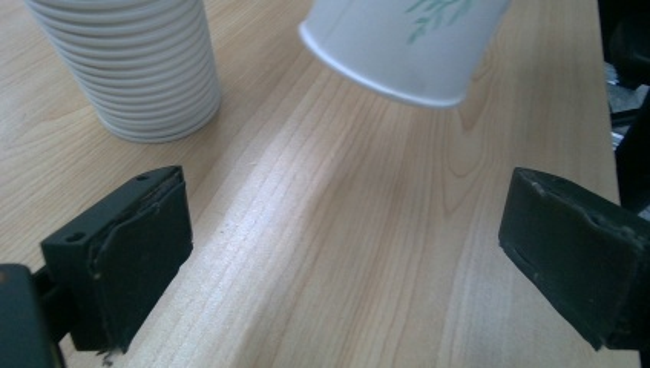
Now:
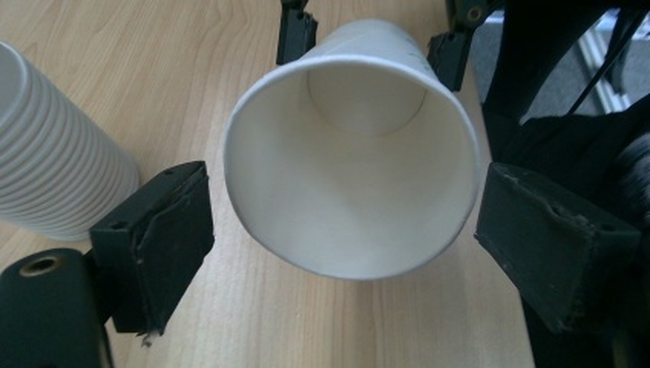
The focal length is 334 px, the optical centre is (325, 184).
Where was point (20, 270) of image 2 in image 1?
on the gripper
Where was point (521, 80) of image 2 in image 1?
[636, 185]
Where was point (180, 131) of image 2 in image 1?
[277, 81]
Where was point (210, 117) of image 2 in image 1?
[313, 80]
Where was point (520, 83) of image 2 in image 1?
[633, 188]
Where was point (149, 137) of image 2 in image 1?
[244, 75]
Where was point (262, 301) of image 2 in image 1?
[302, 286]
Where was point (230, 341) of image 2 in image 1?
[248, 316]
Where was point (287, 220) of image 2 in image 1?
moved
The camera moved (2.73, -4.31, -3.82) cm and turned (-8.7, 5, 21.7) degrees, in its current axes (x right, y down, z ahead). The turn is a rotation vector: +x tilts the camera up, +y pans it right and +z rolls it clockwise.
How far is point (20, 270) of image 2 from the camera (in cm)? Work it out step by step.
In image 1: it moves with the camera, so can't triangulate
Estimated depth: about 6.2 cm
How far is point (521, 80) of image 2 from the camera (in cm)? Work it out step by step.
In image 1: (636, 185)
Lens distortion: small
Corrected for the turn = (636, 185) rotated by (8.7, -5, -21.7) degrees = (566, 30)
Shift in y = 30 - 80 = -50 px
Pixels from centre = 30 - 184 = -154 px
Depth = (focal length * move down - pixels from centre * move ahead) / shift = (334 * (-4.31) - (-154) * (-3.82)) / (-50) = (-1439.54 - 588.28) / (-50) = -2027.82 / (-50) = 40.6 cm
